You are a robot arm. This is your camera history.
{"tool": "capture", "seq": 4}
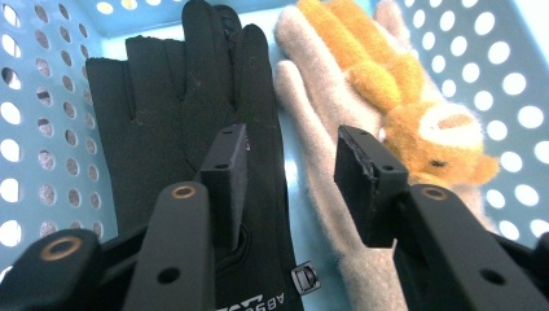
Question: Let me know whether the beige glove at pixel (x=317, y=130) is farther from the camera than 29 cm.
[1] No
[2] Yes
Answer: [1] No

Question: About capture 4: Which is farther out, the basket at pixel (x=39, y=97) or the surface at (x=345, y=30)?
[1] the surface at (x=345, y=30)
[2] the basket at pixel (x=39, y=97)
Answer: [1] the surface at (x=345, y=30)

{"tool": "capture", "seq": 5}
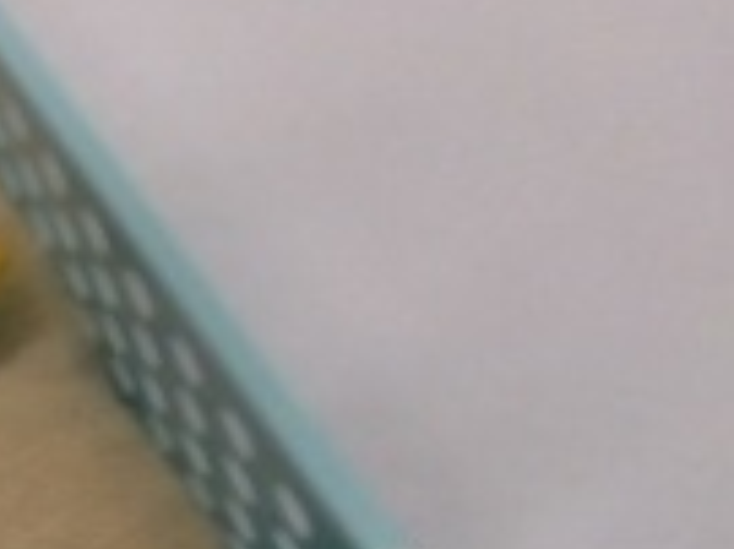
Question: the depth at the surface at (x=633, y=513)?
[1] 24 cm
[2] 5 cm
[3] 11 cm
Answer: [1] 24 cm

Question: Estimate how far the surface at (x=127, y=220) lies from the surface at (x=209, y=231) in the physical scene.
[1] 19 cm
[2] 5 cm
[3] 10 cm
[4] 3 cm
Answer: [3] 10 cm

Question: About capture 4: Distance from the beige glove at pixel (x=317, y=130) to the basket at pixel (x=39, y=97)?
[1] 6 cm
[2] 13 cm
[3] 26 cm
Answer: [2] 13 cm

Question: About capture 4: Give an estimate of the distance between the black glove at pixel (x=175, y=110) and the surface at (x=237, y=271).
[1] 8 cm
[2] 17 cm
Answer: [1] 8 cm

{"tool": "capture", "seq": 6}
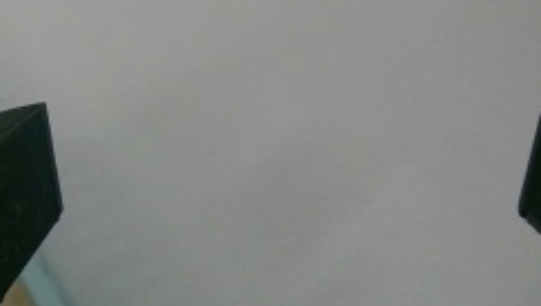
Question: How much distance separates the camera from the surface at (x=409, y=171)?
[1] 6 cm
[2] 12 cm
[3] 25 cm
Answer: [3] 25 cm

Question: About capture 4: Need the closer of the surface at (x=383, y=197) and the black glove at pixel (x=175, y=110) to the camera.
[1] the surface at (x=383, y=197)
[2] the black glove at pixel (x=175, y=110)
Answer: [1] the surface at (x=383, y=197)

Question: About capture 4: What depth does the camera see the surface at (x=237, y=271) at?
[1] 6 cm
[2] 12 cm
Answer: [2] 12 cm

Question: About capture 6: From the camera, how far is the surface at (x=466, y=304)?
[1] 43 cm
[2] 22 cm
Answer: [2] 22 cm

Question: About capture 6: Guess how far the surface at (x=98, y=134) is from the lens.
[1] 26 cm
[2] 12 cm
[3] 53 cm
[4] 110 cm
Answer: [1] 26 cm

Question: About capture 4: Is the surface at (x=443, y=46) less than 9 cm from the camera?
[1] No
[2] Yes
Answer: [1] No

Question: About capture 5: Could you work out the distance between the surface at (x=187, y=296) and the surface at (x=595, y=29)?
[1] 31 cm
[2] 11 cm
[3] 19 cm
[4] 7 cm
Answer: [3] 19 cm

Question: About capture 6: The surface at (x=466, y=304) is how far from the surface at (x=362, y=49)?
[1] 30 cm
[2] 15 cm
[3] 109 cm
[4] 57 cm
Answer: [2] 15 cm

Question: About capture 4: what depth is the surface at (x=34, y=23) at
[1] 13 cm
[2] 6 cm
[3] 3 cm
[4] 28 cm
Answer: [1] 13 cm

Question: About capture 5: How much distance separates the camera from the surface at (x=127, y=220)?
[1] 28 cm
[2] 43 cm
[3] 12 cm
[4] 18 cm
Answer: [4] 18 cm

